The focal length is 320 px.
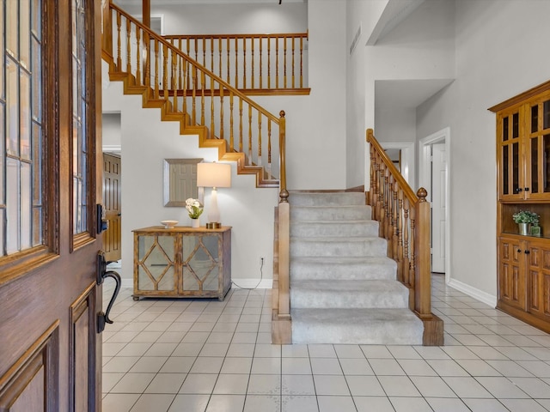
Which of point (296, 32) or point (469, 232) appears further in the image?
point (296, 32)

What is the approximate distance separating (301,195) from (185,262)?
172 centimetres

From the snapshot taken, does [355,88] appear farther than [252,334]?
Yes

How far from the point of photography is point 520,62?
3.21 meters

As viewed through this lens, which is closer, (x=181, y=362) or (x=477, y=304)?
(x=181, y=362)

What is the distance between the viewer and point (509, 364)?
232cm

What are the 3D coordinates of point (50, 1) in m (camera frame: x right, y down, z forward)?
(-0.52, -0.48, 0.76)

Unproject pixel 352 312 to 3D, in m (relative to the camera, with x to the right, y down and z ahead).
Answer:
(0.68, 0.93, 2.84)

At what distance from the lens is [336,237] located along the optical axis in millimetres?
3701

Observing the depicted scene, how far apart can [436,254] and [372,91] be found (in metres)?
2.88

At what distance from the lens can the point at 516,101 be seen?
126 inches

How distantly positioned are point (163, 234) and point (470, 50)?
429 centimetres

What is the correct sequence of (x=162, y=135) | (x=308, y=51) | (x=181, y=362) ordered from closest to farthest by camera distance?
1. (x=181, y=362)
2. (x=162, y=135)
3. (x=308, y=51)

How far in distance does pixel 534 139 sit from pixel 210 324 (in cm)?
350

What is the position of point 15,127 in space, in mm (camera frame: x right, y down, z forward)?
(-529, -160, 661)

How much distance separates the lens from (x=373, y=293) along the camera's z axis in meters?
2.93

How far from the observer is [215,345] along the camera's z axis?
2.61 m

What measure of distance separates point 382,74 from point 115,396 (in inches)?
166

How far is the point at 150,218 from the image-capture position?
441cm

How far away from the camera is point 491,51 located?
142 inches

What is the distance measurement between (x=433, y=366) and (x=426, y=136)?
3.89 m

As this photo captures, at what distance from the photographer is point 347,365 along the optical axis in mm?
2312

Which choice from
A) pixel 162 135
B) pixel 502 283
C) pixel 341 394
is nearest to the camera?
pixel 341 394
